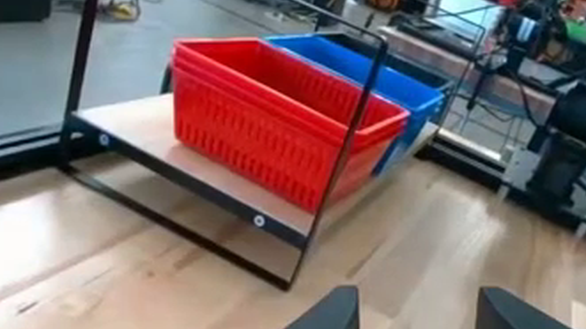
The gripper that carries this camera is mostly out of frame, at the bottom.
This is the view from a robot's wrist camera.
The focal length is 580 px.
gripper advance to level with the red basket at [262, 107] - 0.28 m.
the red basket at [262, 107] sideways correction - Left by 0.09 m.
